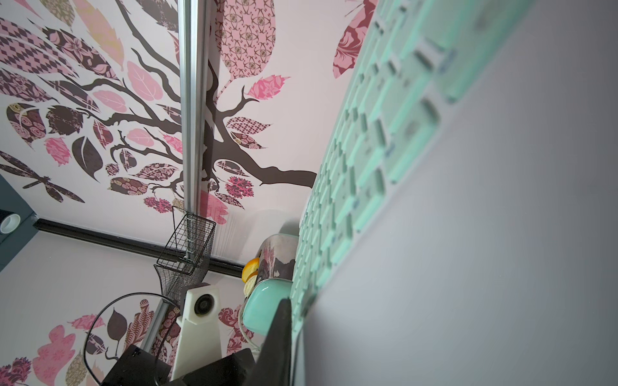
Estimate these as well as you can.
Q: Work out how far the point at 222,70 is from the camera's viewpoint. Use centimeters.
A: The point at 222,70 sits about 36.8 cm away.
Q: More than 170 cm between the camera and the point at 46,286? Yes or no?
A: no
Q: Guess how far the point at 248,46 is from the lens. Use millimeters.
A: Depth: 340 mm.
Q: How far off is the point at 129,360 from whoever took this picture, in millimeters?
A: About 254 mm from the camera.
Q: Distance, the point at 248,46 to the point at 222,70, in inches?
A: It's about 2.4 in.
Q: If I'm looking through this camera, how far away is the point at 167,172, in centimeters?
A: Estimated at 55.0 cm.
